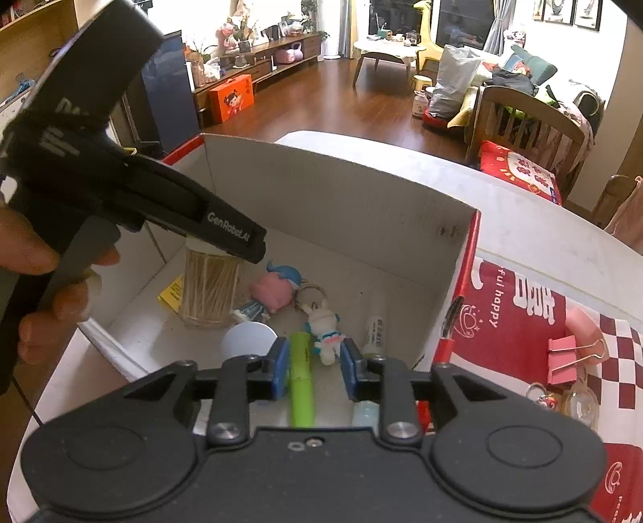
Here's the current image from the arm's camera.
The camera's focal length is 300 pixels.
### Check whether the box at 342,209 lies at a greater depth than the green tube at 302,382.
Yep.

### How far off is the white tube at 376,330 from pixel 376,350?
0.018m.

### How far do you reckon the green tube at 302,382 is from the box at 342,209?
0.154m.

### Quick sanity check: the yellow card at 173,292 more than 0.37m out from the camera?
Nope.

